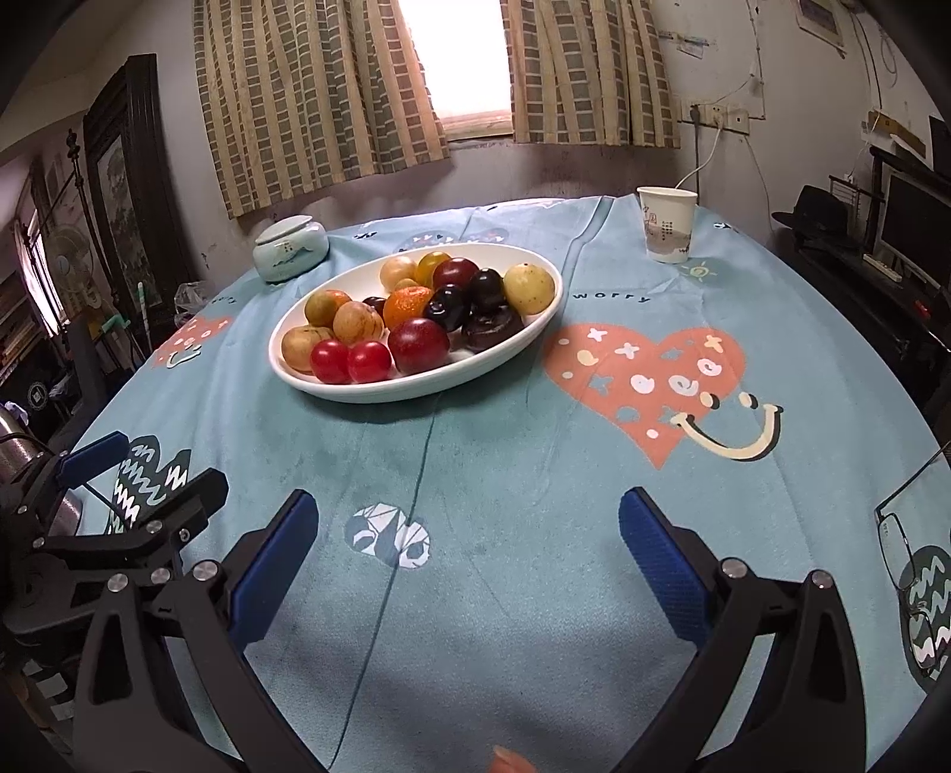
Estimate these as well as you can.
### Not the length, the width: how wide is the yellow-green fruit at (526, 283)? Use mm. Answer in JSON.
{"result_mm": 38}

### How long would a straight line from the yellow-green fruit at (526, 283) to the white plate at (361, 283) be? Use mm. Answer in JSON.
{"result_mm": 216}

### Could you estimate how far the white plate is from the camera? Use mm. Answer in JSON.
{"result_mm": 383}

